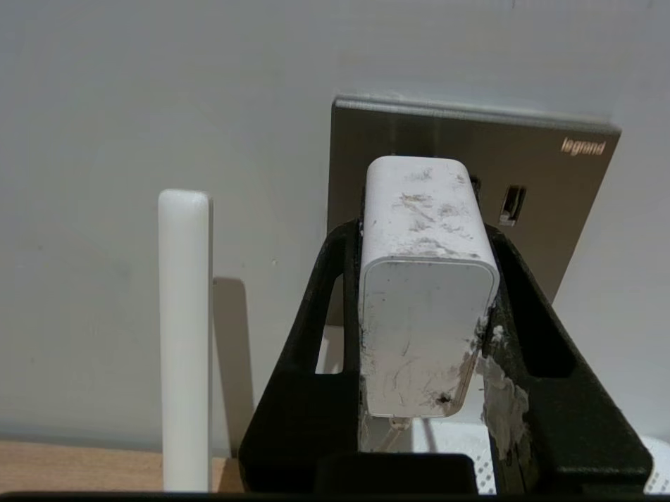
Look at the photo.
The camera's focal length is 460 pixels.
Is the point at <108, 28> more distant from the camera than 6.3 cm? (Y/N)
Y
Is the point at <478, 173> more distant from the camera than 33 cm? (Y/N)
N
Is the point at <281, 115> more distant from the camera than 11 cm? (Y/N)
Y
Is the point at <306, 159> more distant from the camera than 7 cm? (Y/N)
Y
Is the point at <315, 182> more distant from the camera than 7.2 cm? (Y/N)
Y
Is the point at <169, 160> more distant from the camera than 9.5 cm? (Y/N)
Y
